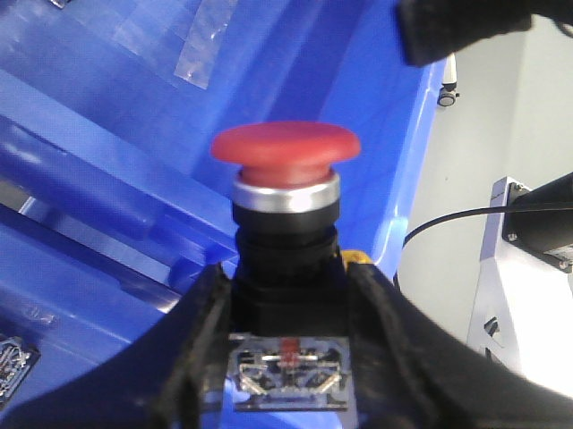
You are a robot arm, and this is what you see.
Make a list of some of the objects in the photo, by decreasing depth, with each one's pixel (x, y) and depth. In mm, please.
blue plastic bin: [111, 111], 343 mm
yellow object: [348, 256], 131 mm
black metal part: [408, 373], 73 mm
black metal part: [175, 371], 70 mm

